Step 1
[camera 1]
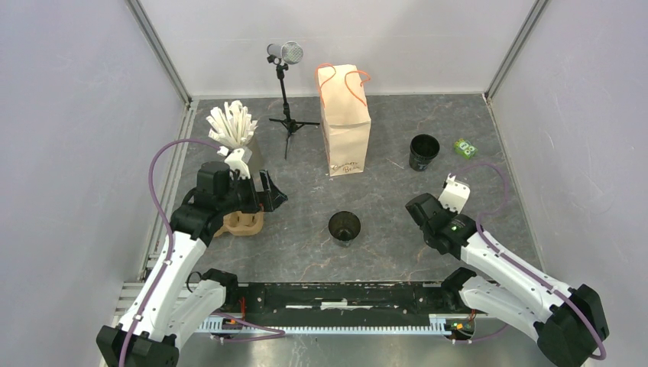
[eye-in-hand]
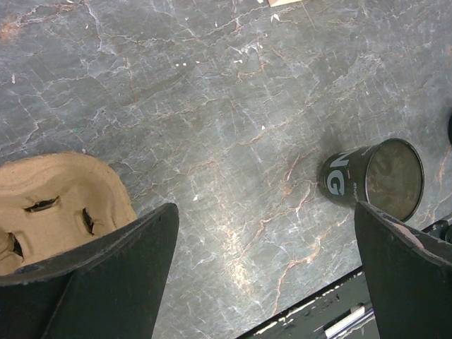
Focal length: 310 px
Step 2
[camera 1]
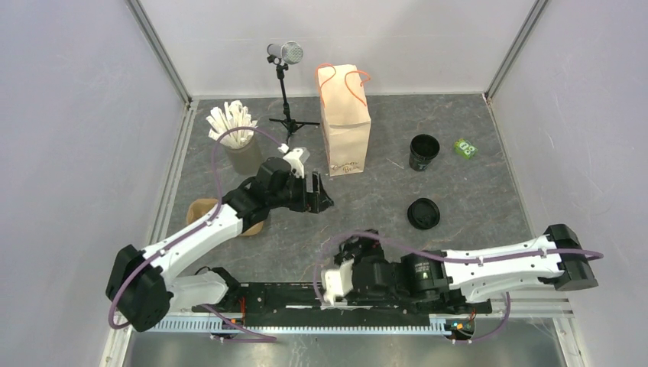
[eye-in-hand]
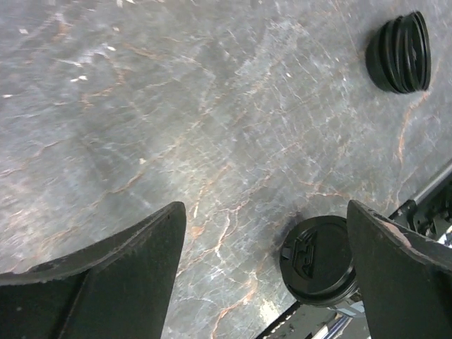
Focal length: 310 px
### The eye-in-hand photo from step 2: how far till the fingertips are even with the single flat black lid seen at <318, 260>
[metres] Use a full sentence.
Along the tool axis, the single flat black lid seen at <318, 260> sits beyond the tool tip by 0.035 m.

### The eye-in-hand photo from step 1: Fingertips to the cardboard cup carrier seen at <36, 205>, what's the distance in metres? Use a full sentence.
From the fingertips, the distance to the cardboard cup carrier seen at <36, 205> comes to 0.174 m.

